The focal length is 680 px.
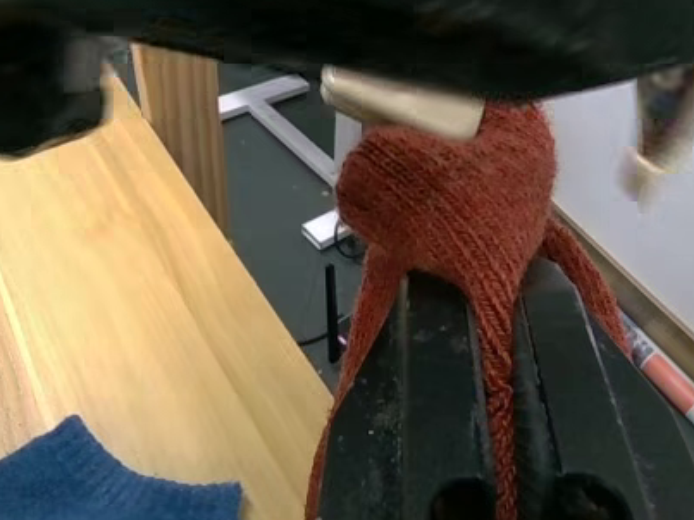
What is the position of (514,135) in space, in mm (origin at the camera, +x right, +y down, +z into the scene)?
(21, -16, 84)

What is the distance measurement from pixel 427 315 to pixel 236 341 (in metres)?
0.264

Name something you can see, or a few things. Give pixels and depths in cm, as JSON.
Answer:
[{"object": "rust red sock", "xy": [453, 209], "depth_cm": 7.7}]

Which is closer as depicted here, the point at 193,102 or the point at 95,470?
the point at 95,470

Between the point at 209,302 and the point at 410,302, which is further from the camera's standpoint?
the point at 209,302

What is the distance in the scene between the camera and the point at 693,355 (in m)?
1.080

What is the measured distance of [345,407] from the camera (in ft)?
0.215

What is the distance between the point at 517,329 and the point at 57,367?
0.933 ft

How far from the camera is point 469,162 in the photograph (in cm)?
8.0

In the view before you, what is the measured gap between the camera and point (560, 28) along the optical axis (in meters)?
0.061

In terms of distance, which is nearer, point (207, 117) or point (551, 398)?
point (551, 398)

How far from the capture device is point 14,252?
0.362 m

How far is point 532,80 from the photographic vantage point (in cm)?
6.3

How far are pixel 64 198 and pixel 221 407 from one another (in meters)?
0.170

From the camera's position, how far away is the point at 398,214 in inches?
3.20

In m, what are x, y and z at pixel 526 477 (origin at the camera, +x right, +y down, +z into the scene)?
(0.016, 0.020, 0.062)

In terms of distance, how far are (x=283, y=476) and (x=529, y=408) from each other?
229 mm

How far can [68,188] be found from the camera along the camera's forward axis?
0.396 m
